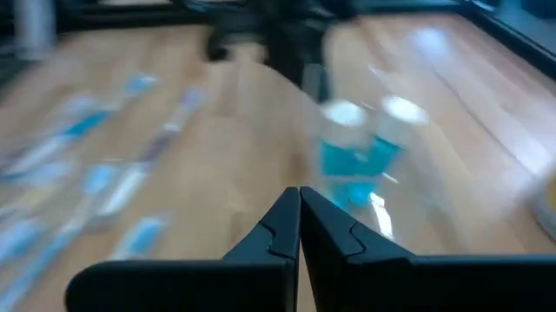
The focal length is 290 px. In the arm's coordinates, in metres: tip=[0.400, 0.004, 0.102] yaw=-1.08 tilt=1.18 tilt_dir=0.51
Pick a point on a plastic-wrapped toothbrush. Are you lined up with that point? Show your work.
Plastic-wrapped toothbrush: pixel (53, 144)
Going straight down, the gripper lands at: (303, 305)
Offset right in the picture ≈ -0.252 m
Offset up in the picture ≈ 0.155 m
Picture right, in the arm's axes = (cos(yaw), sin(yaw)) = (cos(-1.08), sin(-1.08)) = (0.471, -0.882)
Picture up, in the arm's axes = (-sin(yaw), cos(yaw)) = (0.882, 0.471)
Move = offset right * picture right + offset up * picture up = -0.252 * (0.471, -0.882) + 0.155 * (0.882, 0.471) = (0.018, 0.295) m
Goal = tip + move = (0.400, 0.004) + (0.018, 0.295) = (0.418, 0.299) m
Distance to move = sqrt(0.018^2 + 0.295^2) = 0.296 m
Lined up (within 0.02 m)? 0.296 >= 0.02, so no
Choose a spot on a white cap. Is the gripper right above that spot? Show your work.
White cap: pixel (402, 115)
Going straight down, the gripper lands at: (303, 305)
Offset right in the picture ≈ 0.064 m
Offset up in the picture ≈ 0.073 m
Picture right, in the arm's axes = (cos(yaw), sin(yaw)) = (cos(-1.08), sin(-1.08)) = (0.471, -0.882)
Picture up, in the arm's axes = (-sin(yaw), cos(yaw)) = (0.882, 0.471)
Move = offset right * picture right + offset up * picture up = 0.064 * (0.471, -0.882) + 0.073 * (0.882, 0.471) = (0.095, -0.022) m
Goal = tip + move = (0.400, 0.004) + (0.095, -0.022) = (0.495, -0.018) m
Distance to move = sqrt(0.095^2 + (-0.022)^2) = 0.098 m
Lined up (within 0.02 m)? 0.098 >= 0.02, so no
